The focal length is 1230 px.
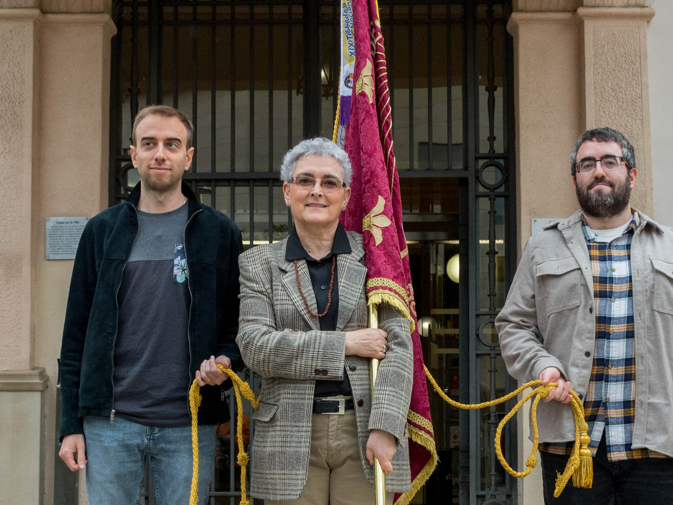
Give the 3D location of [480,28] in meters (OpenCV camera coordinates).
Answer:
(1.01, -1.56, 8.69)

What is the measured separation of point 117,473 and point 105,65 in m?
5.01

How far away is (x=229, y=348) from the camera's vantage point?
401cm

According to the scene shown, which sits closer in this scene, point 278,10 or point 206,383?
point 206,383

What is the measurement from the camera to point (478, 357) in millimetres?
8250

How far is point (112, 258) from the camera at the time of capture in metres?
4.00

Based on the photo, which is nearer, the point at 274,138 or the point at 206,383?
the point at 206,383

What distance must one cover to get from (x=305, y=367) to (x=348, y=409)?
0.76 ft

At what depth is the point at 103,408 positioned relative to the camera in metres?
3.90

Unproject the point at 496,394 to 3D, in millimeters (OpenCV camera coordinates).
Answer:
(1073, 956, 8186)

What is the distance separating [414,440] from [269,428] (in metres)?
0.49

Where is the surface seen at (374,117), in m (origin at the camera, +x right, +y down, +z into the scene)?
(0.13, -0.45, 4.18)

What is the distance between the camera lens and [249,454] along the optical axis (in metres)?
3.89

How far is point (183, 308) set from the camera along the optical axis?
13.0ft

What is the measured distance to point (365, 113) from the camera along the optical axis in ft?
13.6

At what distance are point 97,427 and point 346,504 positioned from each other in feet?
2.79

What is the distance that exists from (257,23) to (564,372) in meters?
5.24

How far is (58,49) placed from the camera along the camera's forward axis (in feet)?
27.5

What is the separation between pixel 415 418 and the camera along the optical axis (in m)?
3.94

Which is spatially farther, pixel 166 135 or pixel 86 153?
pixel 86 153

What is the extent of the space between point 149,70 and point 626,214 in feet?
16.7
